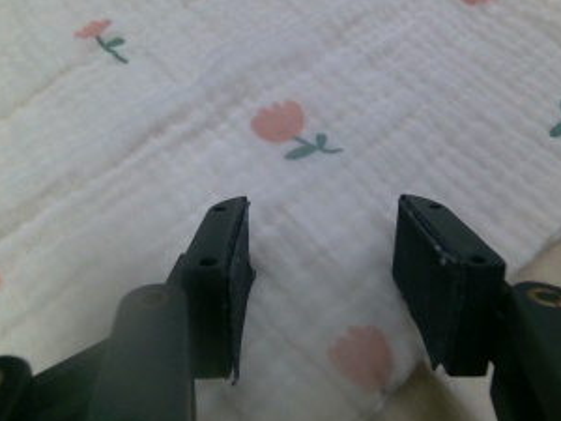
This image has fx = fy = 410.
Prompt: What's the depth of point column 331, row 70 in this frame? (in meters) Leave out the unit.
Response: 0.140

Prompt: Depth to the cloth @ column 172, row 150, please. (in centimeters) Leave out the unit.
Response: 12.8

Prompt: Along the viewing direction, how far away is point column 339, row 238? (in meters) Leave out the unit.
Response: 0.114

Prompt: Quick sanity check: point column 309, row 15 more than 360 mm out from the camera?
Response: no

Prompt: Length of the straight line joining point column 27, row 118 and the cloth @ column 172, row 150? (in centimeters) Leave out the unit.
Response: 5.4

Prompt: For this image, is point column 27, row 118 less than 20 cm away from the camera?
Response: yes

